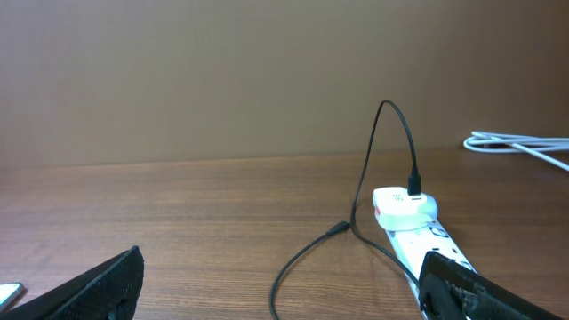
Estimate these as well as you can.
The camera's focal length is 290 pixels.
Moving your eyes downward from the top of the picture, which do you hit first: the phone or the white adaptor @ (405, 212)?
the white adaptor
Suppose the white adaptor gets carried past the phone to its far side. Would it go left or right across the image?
left
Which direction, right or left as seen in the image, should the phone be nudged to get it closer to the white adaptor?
right
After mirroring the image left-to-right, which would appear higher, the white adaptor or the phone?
the white adaptor
